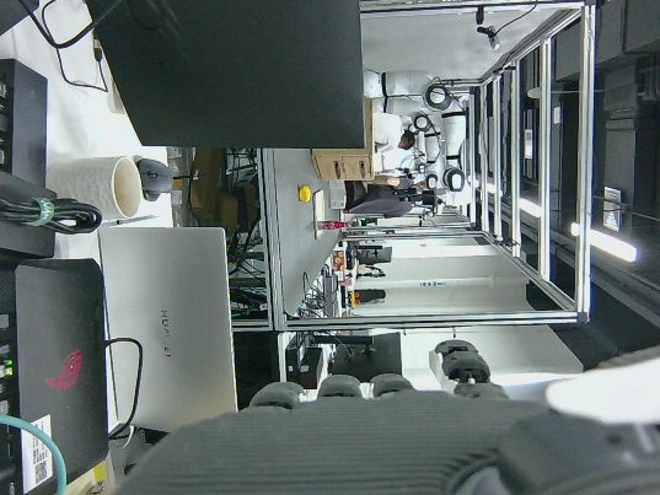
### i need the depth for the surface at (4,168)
About 68 centimeters.

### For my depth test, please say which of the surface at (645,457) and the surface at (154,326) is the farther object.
the surface at (154,326)

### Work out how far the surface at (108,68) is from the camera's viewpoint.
80 centimeters, roughly.

